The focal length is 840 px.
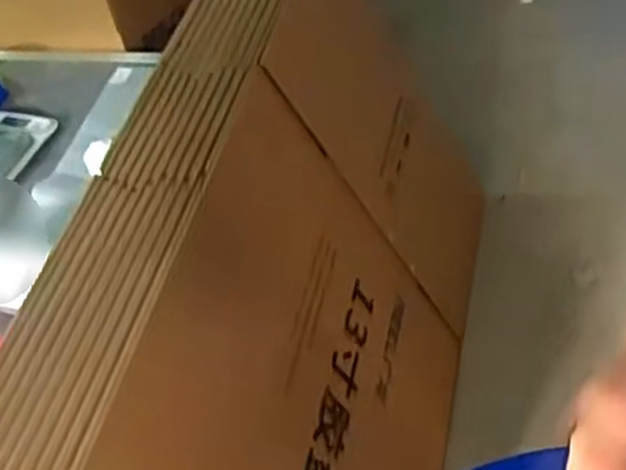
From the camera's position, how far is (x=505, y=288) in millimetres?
1632

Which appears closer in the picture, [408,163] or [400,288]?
[400,288]

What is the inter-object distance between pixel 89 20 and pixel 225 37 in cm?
51.8

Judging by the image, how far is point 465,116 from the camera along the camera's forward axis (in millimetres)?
1672

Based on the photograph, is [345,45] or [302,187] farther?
[345,45]

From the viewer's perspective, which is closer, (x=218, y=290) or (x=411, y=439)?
(x=218, y=290)

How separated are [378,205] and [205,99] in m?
0.61

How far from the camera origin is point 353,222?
1.20 meters

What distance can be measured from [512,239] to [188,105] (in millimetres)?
827

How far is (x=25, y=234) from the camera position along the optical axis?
1295mm

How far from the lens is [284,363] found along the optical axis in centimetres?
103.4

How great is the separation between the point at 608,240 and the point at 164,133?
959mm

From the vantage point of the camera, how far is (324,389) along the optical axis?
1101mm

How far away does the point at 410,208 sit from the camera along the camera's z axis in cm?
163.0

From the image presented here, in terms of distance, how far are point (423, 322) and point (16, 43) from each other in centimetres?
87.8

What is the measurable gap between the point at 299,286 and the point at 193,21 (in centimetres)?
36.5

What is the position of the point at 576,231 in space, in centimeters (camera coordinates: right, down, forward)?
(52.7, -0.5, 161.8)

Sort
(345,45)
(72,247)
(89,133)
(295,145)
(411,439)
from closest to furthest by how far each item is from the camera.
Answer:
(72,247) → (295,145) → (411,439) → (89,133) → (345,45)

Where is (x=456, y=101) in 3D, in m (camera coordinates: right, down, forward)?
(0.294, -0.273, 1.681)

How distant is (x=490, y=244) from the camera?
1661 millimetres

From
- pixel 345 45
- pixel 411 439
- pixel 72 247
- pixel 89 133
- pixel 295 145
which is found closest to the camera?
pixel 72 247

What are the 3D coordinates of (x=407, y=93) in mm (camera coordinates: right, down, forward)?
(188, -279, 1634)

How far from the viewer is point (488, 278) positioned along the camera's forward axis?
1657 millimetres
